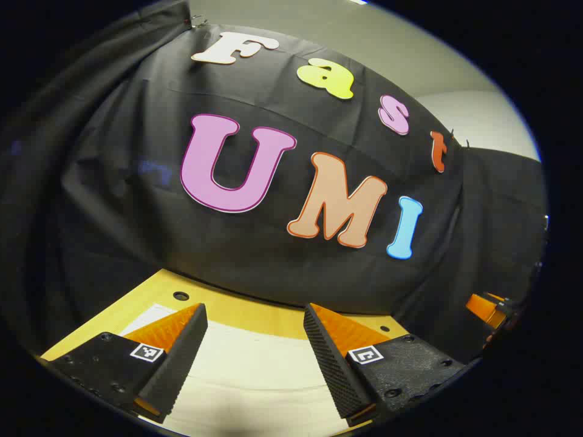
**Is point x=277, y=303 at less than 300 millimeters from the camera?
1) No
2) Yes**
1) No

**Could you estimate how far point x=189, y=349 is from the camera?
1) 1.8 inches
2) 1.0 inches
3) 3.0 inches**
3) 3.0 inches

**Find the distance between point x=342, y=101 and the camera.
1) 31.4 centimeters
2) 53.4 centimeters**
2) 53.4 centimeters

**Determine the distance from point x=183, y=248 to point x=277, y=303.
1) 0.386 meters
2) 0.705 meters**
1) 0.386 meters

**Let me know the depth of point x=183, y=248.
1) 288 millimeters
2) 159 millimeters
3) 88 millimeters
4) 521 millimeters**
4) 521 millimeters

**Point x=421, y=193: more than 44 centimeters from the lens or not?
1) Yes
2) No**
1) Yes

